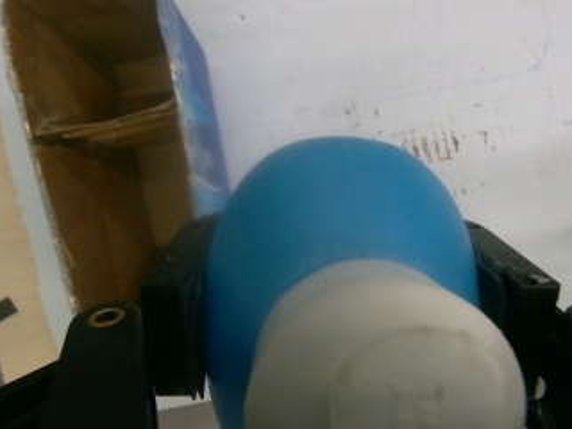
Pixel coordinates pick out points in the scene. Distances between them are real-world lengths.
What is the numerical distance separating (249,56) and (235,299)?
386mm

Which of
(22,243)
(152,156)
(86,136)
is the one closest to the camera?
(86,136)

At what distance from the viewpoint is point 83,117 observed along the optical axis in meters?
0.321

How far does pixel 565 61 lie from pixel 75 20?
487 mm

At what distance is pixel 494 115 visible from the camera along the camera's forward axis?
1.391 ft

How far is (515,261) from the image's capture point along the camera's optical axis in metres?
0.082

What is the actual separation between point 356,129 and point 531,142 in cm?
19.8

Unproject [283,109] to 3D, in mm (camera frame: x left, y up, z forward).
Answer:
(3, 113, 419)

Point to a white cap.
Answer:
(392, 353)

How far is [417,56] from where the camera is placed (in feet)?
1.367

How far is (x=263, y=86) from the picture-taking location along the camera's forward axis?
41.7 centimetres

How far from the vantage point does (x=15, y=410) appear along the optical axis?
0.064 m

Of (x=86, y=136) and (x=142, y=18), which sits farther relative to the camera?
(x=142, y=18)

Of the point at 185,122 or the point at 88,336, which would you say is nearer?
the point at 88,336

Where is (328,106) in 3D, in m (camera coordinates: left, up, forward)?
(-0.045, 0.117, 0.420)

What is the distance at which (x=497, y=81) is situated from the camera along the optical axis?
420mm

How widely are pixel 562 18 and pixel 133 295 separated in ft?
1.732

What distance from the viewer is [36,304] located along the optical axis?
1.493ft
